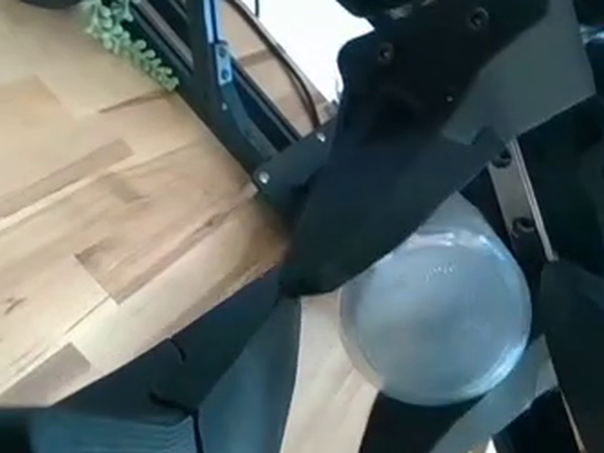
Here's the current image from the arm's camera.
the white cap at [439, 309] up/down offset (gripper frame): 0.004m down
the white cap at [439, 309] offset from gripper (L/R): 0.001m to the right
